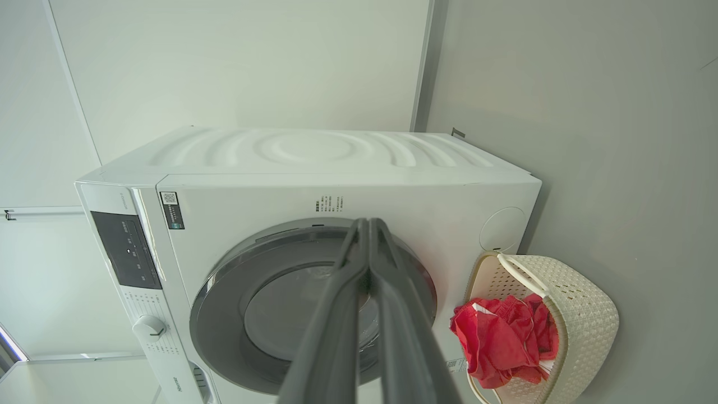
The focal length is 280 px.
Q1. Can you tell me which is farther away, the surface at (228, 275) or the surface at (234, 52)?
A1. the surface at (234, 52)

Q2. Give me the range from the camera to the surface at (146, 201). Answer in cm.
A2. about 42.3 cm

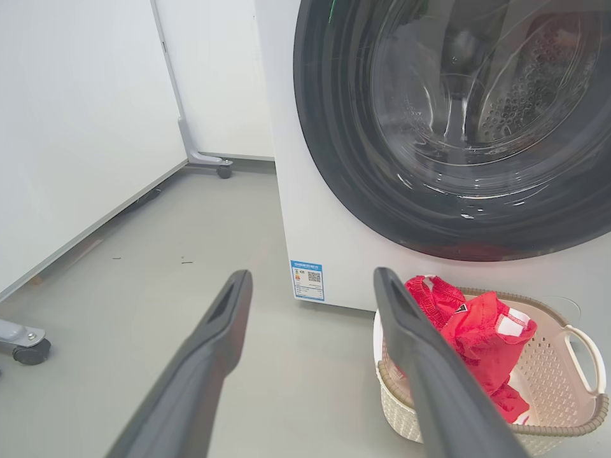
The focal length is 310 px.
Q3. Can you tell me which is farther away, the surface at (60, 164) or the surface at (564, 220)?
A3. the surface at (60, 164)

Q4. Give me the range from the camera to the surface at (202, 111). Answer in cm.
A4. about 107.7 cm

